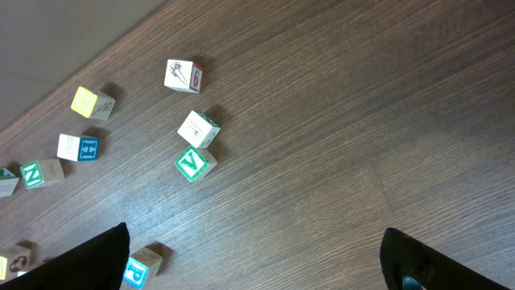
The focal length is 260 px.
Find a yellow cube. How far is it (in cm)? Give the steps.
Pixel: (93, 104)
Edges: (87, 117), (97, 92)
Size in the image = sqrt((97 - 87)^2 + (117 - 92)^2) = 27 px
True size: about 3.3 cm
Distance from the camera = focal length * true size / size in the image = 260 * 3.3 / 27 = 31.8 cm
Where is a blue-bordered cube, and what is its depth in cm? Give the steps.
Pixel: (77, 148)
Edges: (77, 160), (79, 137)
Size in the image = sqrt((79 - 77)^2 + (160 - 137)^2) = 23 px
True size: about 2.8 cm
Distance from the camera = focal length * true size / size in the image = 260 * 2.8 / 23 = 31.7 cm
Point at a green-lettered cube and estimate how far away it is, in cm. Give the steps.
Pixel: (195, 162)
Edges: (184, 174), (207, 151)
Size in the image = sqrt((207 - 184)^2 + (174 - 151)^2) = 33 px
True size: about 3.5 cm
Distance from the camera = focal length * true size / size in the image = 260 * 3.5 / 33 = 27.6 cm
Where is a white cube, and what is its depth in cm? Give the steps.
Pixel: (183, 75)
Edges: (166, 73), (200, 78)
Size in the image = sqrt((200 - 166)^2 + (78 - 73)^2) = 34 px
True size: about 3.7 cm
Distance from the camera = focal length * true size / size in the image = 260 * 3.7 / 34 = 28.3 cm
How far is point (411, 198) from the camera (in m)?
0.265
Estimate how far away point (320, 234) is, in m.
0.283
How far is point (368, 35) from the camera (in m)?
0.273
